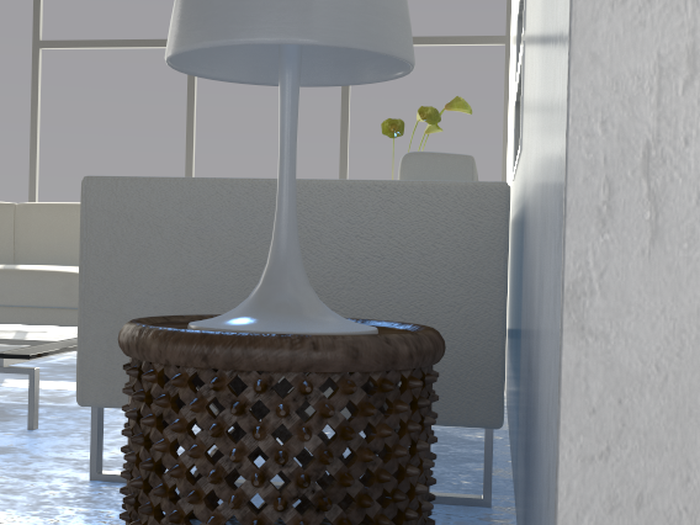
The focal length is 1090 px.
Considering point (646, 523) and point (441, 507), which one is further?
point (441, 507)

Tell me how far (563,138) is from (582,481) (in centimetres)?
27

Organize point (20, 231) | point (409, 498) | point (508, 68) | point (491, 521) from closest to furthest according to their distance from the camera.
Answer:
point (409, 498)
point (491, 521)
point (20, 231)
point (508, 68)

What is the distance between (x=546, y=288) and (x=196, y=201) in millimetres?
1058

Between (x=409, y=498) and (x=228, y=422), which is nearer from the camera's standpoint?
(x=228, y=422)

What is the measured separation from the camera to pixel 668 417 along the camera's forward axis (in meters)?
0.84

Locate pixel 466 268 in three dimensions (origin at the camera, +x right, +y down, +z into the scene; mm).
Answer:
(206, 10, 1957)

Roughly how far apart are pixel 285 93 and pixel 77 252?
3443mm

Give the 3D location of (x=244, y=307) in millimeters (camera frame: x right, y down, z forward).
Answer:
(-144, 62, 1488)

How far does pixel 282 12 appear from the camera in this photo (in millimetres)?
1356

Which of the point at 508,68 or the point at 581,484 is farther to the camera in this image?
the point at 508,68

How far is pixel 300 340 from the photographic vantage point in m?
1.31

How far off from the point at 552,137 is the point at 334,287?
0.98 meters

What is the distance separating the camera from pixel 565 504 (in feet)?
2.79

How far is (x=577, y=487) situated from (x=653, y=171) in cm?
25

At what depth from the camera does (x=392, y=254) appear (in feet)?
6.48

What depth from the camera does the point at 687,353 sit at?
840 mm

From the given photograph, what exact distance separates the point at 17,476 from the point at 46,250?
110 inches

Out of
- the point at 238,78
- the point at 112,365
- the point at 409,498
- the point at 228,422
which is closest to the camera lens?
the point at 228,422

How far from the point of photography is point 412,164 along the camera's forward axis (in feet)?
6.75

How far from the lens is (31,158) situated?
269 inches

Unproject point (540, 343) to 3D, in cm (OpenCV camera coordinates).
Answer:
(20, 9, 119)

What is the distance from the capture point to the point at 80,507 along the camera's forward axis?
6.19 feet
